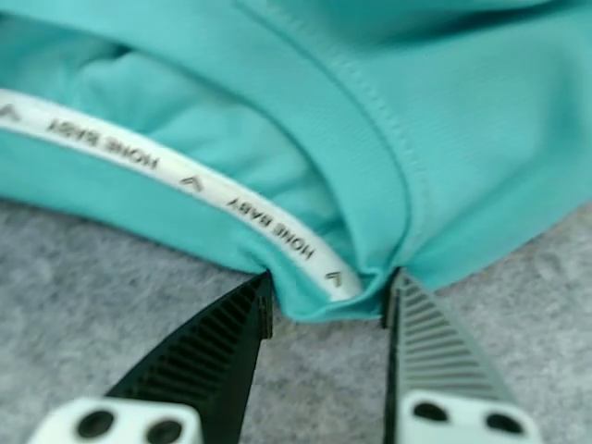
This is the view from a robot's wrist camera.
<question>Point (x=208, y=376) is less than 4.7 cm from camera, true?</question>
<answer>No.</answer>
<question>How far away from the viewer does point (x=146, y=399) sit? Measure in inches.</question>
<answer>3.2 in.</answer>
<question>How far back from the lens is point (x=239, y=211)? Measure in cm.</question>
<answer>11.7 cm.</answer>
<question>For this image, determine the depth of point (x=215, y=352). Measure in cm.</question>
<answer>9.6 cm.</answer>
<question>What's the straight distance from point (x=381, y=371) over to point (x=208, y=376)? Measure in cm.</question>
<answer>7.0 cm.</answer>
